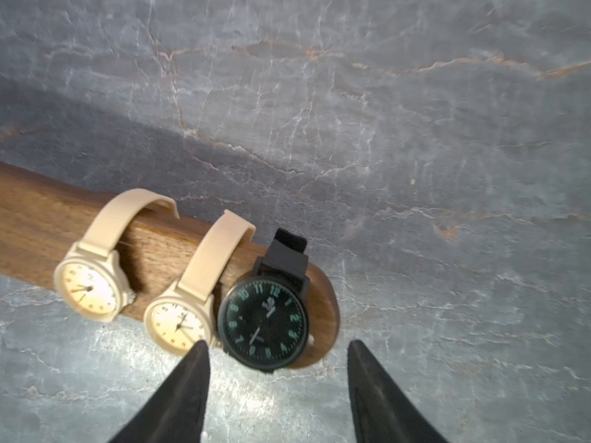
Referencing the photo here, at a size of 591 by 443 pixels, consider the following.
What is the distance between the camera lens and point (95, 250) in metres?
0.10

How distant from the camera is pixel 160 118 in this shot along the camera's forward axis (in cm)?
20.0

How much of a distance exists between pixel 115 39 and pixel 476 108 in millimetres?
316

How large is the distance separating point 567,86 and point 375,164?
178 millimetres

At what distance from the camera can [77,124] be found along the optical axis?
0.638 ft

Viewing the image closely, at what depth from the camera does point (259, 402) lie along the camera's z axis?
19.1 centimetres

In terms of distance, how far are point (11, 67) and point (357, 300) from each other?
348 millimetres

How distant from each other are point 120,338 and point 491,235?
0.30 m

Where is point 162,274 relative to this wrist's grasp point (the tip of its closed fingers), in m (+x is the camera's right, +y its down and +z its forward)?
(-0.055, -0.025, 0.016)

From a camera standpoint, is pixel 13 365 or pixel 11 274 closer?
pixel 11 274

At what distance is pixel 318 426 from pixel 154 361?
134mm

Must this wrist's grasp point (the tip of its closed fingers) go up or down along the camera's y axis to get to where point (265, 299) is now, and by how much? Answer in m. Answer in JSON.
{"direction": "up", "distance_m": 0.019}

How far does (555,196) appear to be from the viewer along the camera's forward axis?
21.9 cm

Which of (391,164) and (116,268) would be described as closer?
(116,268)

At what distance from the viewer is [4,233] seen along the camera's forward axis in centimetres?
10.6

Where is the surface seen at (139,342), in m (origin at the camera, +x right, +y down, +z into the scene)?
(-0.123, 0.088, 0.187)

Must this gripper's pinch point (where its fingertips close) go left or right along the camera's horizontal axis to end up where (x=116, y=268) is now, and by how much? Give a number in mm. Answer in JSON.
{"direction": "left", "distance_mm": 72}

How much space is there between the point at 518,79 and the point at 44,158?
407 millimetres

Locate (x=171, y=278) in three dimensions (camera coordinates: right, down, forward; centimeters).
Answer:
(-5.8, 2.5, 11.3)

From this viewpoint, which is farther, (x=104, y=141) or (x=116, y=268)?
(x=104, y=141)

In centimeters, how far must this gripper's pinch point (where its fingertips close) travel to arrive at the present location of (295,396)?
12.4

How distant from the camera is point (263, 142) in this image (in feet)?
0.67

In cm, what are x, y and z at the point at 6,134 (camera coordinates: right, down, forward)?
(-24.5, -6.8, 19.0)

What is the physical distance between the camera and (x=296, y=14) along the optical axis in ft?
0.70

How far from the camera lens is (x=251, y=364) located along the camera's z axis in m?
0.10
